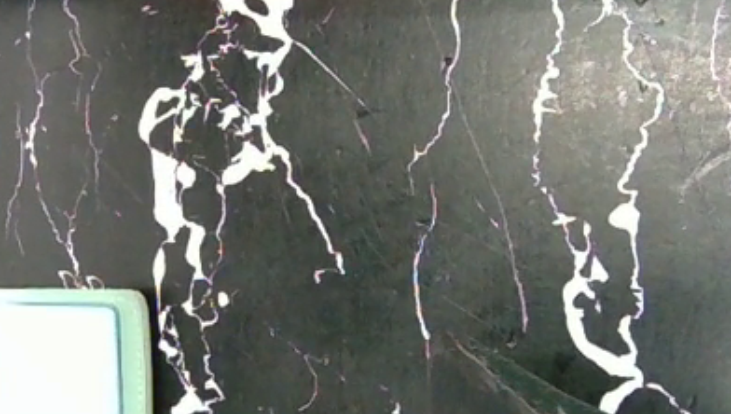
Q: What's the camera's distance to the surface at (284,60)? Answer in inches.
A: 10.0 in
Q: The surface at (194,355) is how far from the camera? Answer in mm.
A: 265 mm
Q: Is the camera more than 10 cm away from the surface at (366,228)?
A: Yes
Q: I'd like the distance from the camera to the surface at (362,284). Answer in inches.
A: 9.6 in
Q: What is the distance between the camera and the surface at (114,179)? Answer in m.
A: 0.277 m
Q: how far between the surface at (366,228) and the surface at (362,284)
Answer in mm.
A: 17 mm
